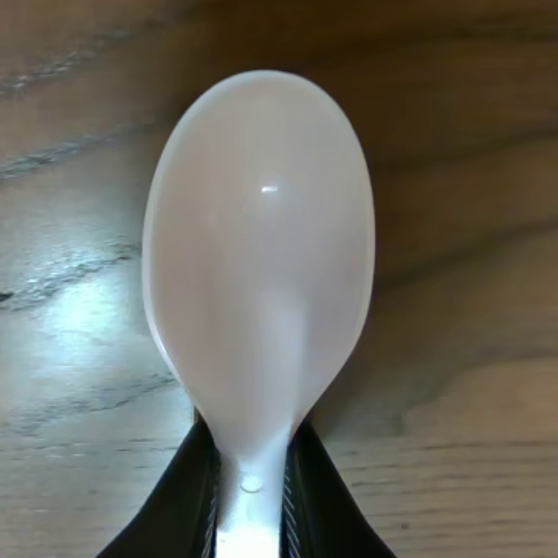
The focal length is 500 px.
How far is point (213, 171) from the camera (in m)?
0.068
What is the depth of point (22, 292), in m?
0.082
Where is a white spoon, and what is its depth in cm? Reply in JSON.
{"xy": [258, 231], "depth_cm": 7.1}
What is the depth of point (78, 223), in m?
0.076
